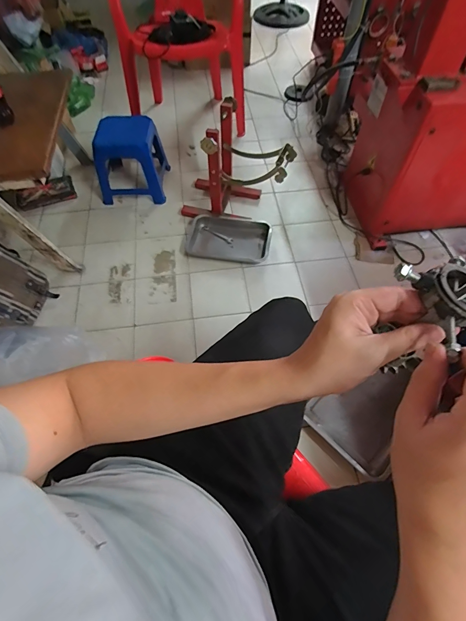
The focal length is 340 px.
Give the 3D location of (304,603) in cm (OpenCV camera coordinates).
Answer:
(7.7, 31.5, 36.7)

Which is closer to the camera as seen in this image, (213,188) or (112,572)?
(112,572)

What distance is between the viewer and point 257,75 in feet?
6.38

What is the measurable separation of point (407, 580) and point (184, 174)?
1531 millimetres

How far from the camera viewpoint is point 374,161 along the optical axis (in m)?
1.18

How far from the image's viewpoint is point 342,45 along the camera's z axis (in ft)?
4.36

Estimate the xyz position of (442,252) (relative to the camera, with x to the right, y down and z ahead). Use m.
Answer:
(0.789, -0.220, 1.288)

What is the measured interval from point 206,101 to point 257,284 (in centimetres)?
118.6

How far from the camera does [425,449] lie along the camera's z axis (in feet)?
0.69

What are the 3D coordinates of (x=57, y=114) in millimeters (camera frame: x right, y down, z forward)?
(-559, -624, 1090)

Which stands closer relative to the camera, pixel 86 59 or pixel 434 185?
pixel 434 185

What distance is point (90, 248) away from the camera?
1.29 meters

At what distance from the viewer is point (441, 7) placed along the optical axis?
0.78 metres

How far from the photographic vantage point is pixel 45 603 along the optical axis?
0.17m

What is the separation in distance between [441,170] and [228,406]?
1.31 meters

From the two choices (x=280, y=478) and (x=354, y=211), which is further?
(x=354, y=211)

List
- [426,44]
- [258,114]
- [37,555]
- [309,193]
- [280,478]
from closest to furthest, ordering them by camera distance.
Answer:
[37,555]
[280,478]
[426,44]
[309,193]
[258,114]

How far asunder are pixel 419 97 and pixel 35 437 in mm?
1165

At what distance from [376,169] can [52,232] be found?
1243 mm

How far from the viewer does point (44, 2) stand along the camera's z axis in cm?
169.6

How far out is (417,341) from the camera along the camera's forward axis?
0.26 m

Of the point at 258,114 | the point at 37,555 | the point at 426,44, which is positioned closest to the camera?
the point at 37,555

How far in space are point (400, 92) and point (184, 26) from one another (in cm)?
90.1
